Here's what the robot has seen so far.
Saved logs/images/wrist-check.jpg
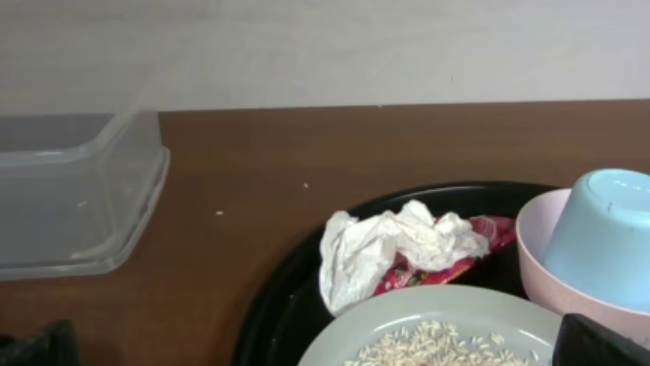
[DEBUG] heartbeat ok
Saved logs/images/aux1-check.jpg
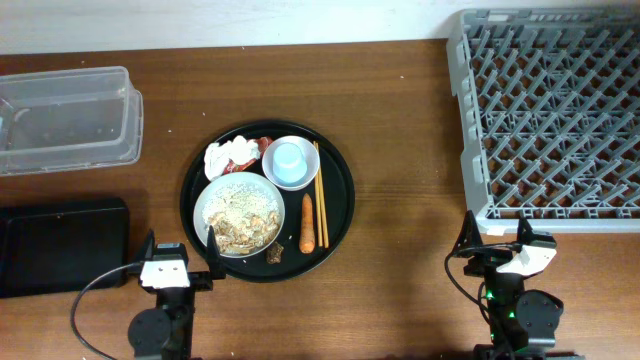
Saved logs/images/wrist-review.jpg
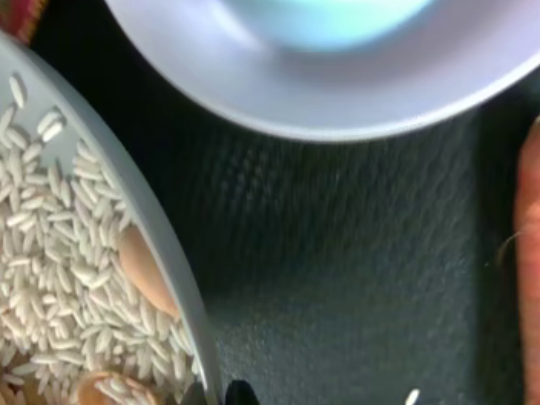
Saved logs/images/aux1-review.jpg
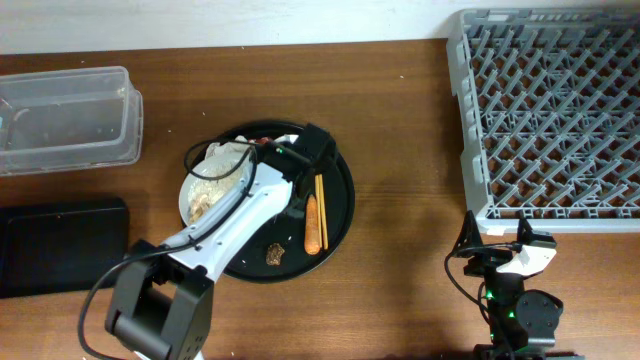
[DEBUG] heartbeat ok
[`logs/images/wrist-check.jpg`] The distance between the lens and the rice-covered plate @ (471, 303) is thirty-one centimetres.
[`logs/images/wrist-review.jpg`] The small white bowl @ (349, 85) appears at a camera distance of fourteen centimetres.
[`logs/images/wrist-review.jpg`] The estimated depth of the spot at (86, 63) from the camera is eighteen centimetres.
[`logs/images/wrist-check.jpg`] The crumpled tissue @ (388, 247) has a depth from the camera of thirty-four centimetres.
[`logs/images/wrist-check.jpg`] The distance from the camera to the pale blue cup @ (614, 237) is twenty-seven centimetres.
